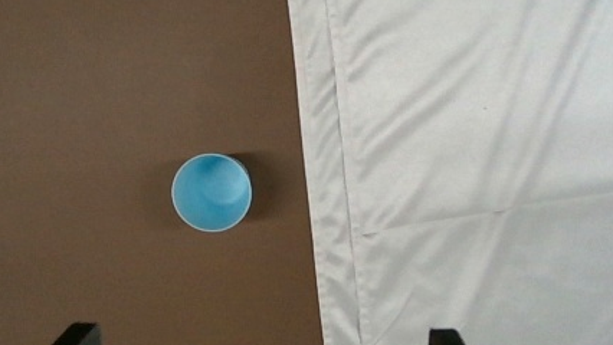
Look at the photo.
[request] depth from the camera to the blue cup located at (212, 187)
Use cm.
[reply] Roughly 61.8 cm.
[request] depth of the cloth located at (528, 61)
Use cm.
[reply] Roughly 60.4 cm.
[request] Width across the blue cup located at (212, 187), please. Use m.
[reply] I'd put it at 0.088 m.
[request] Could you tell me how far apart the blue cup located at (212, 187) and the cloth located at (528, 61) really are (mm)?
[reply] Somewhere around 373 mm.
